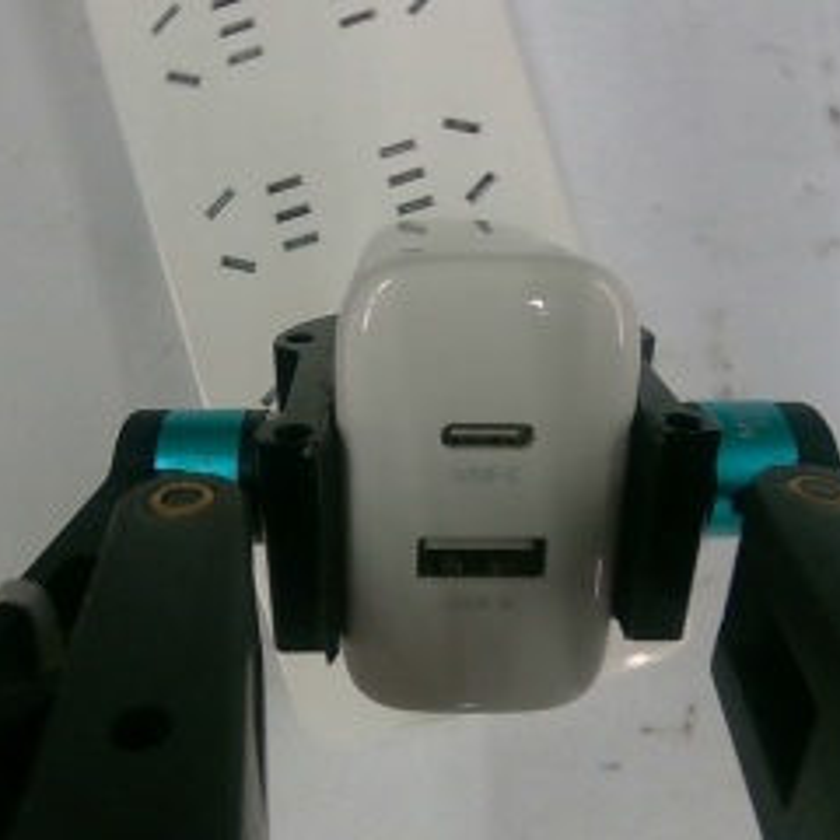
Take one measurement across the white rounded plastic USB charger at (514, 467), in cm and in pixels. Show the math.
Actual size ≈ 3.3 cm
Endpoints: (348, 467), (624, 467)
Apparent size = 624 - 348 = 276 px
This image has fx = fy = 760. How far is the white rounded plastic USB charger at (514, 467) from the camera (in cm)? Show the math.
Distance from the camera = focal length · actual size / apparent size = 760 · 3.3 / 276 = 9.1 cm
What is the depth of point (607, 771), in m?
0.18
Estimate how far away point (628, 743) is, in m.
0.18
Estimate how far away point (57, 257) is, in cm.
19.3
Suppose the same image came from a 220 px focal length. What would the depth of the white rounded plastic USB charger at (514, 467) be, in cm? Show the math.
Distance from the camera = focal length · actual size / apparent size = 220 · 3.3 / 276 = 2.6 cm
